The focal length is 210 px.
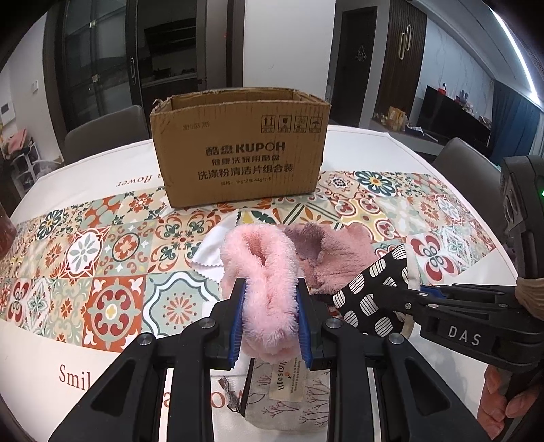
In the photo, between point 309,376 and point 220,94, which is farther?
point 220,94

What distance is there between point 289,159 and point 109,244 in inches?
11.59

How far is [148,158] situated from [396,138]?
2.537 m

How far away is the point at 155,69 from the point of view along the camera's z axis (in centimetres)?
226.6

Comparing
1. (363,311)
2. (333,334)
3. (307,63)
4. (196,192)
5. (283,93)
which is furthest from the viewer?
(307,63)

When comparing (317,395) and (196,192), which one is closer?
(317,395)

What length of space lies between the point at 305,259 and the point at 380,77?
2775mm

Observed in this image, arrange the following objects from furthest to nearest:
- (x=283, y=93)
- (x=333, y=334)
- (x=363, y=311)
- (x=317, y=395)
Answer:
(x=283, y=93)
(x=363, y=311)
(x=317, y=395)
(x=333, y=334)

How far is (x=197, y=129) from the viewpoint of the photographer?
0.219 m

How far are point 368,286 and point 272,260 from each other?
4.01 inches

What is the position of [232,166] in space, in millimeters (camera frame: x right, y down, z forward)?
(-49, -87, 268)

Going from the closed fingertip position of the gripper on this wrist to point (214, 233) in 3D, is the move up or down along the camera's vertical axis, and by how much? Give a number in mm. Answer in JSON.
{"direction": "up", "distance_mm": 32}

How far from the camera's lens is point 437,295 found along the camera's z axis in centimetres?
11.5

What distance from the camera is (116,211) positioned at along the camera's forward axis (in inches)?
11.70

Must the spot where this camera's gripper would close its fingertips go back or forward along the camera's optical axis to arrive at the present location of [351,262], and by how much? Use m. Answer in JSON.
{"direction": "forward", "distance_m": 0.079}

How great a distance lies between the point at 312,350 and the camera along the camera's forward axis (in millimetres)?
67

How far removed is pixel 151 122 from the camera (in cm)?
19.6

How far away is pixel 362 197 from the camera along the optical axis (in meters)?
0.346

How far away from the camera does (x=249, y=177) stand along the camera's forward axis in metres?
0.288

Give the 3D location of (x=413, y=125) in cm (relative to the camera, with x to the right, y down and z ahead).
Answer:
(197.4, -145.2, 209.8)

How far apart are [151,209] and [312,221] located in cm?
25.5

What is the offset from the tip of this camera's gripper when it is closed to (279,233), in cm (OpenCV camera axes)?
(0.6, -3.3, -0.1)

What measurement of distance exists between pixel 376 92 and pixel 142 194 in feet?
9.150

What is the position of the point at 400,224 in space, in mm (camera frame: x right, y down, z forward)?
(221, -12, 304)

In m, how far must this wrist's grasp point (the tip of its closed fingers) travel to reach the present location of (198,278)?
0.125

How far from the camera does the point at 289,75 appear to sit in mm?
1108

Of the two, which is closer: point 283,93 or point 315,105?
point 315,105
